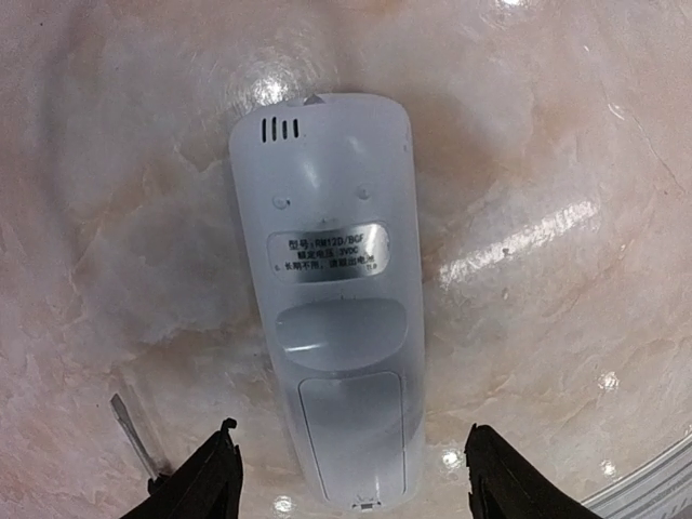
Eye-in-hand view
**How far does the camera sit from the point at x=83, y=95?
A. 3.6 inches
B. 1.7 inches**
A. 3.6 inches

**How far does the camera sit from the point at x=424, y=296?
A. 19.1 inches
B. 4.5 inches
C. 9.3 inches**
B. 4.5 inches

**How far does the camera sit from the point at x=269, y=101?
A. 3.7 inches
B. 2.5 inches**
A. 3.7 inches

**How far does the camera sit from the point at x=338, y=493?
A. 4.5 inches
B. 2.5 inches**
A. 4.5 inches

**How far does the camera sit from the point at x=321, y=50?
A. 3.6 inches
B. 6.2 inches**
A. 3.6 inches

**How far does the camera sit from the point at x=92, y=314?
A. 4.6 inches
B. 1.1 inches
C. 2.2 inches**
A. 4.6 inches

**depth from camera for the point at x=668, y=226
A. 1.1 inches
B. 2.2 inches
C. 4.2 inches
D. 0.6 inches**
C. 4.2 inches

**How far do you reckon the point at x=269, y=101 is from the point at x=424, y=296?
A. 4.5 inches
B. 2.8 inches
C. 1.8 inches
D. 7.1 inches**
B. 2.8 inches

